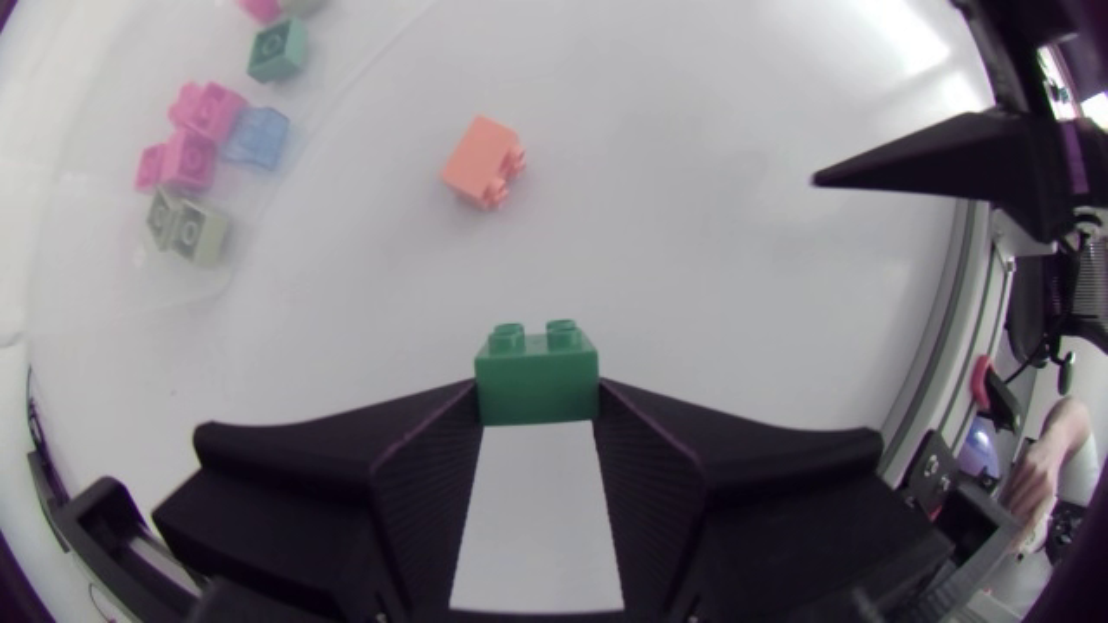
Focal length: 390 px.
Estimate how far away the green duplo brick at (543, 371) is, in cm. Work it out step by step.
Actual size ≈ 3.1 cm
Endpoints: (475, 377), (597, 368)
Size in the image = √((597 - 475)² + (377 - 368)²) = 122 px
Depth = focal length · actual size / size in the image = 390 · 3.1 / 122 = 9.9 cm
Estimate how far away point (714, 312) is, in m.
0.17
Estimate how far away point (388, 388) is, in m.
0.18
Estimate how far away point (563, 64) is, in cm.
17.9
